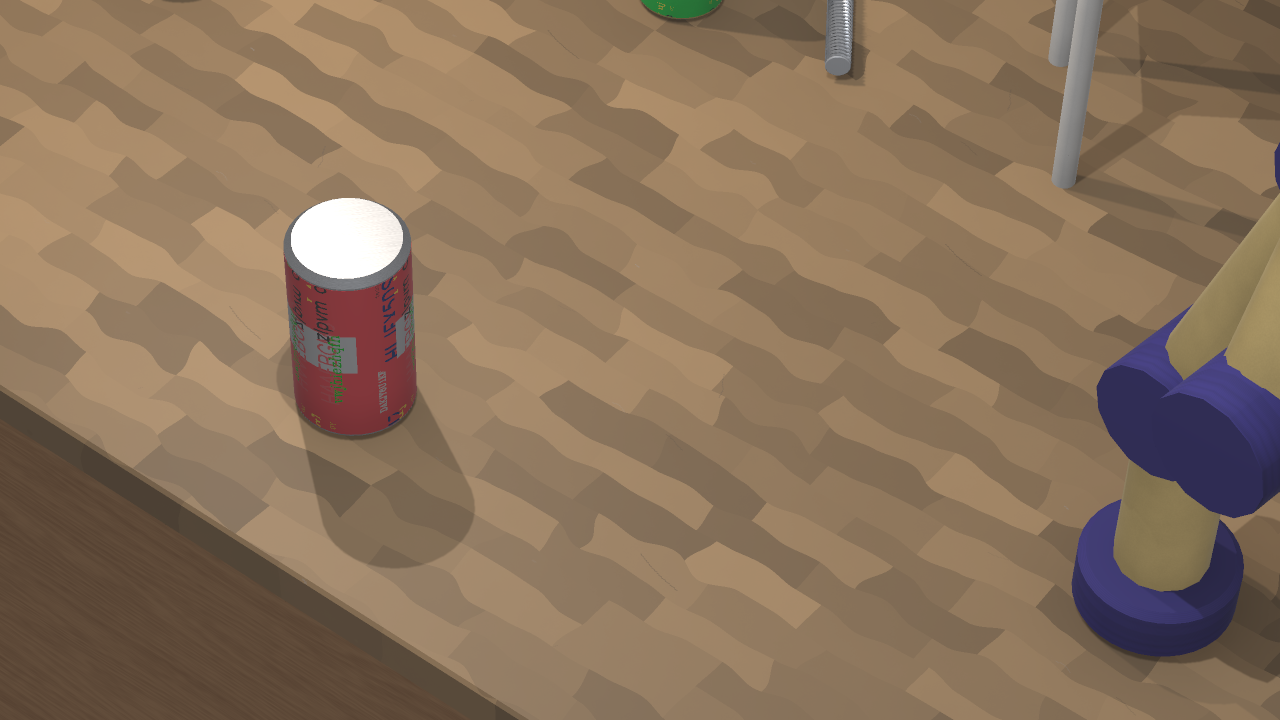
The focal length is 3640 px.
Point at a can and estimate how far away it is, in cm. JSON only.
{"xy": [351, 315], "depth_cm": 187.5}
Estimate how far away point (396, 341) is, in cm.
190.6
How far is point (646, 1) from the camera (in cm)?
217.2
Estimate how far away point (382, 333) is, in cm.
189.3
